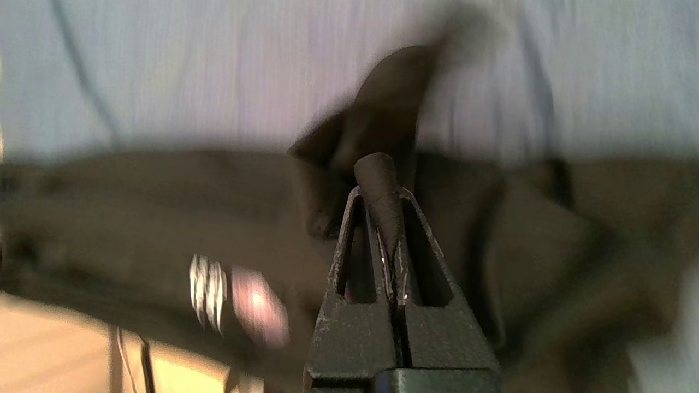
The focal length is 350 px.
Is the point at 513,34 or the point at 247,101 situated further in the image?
the point at 247,101

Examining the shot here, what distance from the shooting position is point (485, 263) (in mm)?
184

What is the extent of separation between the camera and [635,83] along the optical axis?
170 millimetres

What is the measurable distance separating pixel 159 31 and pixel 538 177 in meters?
0.308

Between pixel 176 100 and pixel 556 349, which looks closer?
pixel 556 349

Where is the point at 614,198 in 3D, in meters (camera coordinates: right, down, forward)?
(0.127, 0.000, 0.168)

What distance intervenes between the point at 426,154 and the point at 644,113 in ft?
0.347

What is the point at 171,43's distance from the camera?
0.292 metres

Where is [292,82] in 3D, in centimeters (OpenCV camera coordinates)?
(-4.2, -8.3, 25.4)

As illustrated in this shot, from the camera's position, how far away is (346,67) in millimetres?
234

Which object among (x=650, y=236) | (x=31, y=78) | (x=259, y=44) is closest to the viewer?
(x=650, y=236)

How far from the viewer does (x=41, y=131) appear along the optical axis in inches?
15.07

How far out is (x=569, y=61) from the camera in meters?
0.183

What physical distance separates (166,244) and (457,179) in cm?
23.1

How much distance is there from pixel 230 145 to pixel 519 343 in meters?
0.236

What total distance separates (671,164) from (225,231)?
273mm

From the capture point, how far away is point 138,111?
1.035 ft

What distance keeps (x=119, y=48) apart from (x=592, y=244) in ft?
1.275

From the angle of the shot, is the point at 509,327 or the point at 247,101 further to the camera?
the point at 247,101

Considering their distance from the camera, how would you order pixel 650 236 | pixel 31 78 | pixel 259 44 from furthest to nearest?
pixel 31 78
pixel 259 44
pixel 650 236

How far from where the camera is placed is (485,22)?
19.7 cm

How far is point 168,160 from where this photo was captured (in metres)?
0.291

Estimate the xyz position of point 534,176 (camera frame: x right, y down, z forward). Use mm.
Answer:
(96, -11, 184)
